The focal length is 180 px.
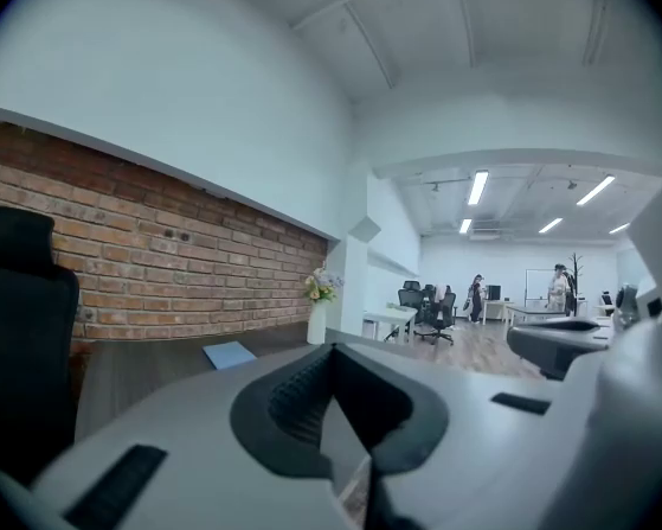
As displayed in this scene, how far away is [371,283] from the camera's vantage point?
2.399 m

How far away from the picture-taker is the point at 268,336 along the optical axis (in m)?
0.861

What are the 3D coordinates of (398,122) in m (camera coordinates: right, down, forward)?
(0.609, -1.273, 1.292)

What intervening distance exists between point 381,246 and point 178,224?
84.04 inches

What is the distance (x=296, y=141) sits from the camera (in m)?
0.937

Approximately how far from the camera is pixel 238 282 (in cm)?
84.1

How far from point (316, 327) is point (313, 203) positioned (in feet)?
2.452

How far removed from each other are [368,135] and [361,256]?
1153mm

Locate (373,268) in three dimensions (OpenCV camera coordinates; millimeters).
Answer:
(595, 51, 2460)

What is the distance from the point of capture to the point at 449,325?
2944mm

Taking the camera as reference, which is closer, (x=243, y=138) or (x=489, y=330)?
(x=243, y=138)

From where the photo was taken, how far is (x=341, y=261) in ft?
4.625

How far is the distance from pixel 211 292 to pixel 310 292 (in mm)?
462

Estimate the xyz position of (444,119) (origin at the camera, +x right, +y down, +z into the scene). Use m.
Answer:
(0.941, -1.196, 1.075)

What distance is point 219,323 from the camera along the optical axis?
753mm

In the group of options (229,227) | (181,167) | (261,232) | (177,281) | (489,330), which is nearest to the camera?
(181,167)

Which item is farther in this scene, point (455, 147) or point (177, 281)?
point (455, 147)

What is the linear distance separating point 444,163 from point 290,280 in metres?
1.517

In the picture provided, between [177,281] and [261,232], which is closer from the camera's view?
[177,281]

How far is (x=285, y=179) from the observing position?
2.944 ft

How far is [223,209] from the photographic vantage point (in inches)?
29.50

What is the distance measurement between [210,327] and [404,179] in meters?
3.489

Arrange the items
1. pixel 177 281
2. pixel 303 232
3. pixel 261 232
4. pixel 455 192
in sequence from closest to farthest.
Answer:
pixel 177 281 → pixel 261 232 → pixel 303 232 → pixel 455 192
